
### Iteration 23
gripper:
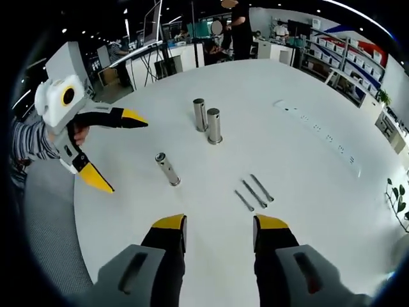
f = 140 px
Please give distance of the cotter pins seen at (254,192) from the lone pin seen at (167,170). 12.3 cm
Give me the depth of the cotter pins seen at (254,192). 18.2 cm

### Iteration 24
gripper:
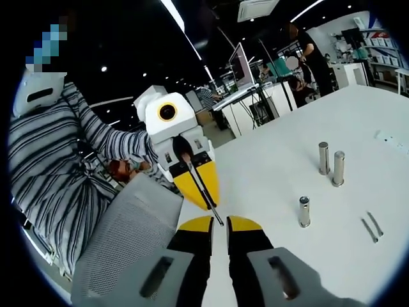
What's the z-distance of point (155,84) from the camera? 389.6 cm

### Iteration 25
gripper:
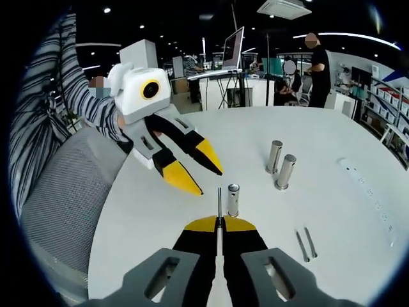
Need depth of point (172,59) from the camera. 357.9 cm
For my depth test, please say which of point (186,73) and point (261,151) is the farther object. point (186,73)
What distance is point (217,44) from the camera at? 333.9 cm

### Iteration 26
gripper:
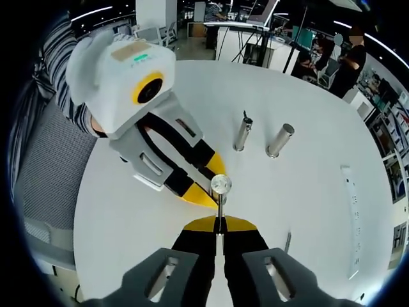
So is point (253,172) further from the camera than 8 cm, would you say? yes
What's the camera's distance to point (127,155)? 10.1 cm
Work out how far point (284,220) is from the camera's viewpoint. 16.5 cm
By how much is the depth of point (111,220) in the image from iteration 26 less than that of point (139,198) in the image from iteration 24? 16.4 cm
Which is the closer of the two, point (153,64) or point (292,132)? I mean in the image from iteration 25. point (292,132)
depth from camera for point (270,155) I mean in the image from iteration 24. 36.8 cm
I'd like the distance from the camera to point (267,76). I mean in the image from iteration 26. 38.9 cm
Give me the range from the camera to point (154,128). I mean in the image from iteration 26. 13.1 cm
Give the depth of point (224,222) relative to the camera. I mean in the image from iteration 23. 16.2 cm
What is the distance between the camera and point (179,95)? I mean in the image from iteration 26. 29.1 cm
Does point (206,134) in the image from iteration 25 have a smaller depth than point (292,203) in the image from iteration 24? no
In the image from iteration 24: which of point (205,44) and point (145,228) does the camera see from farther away point (205,44)
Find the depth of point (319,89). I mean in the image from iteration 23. 44.0 cm
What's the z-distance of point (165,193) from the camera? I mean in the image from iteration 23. 19.0 cm
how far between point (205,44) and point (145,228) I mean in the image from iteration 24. 458.6 cm
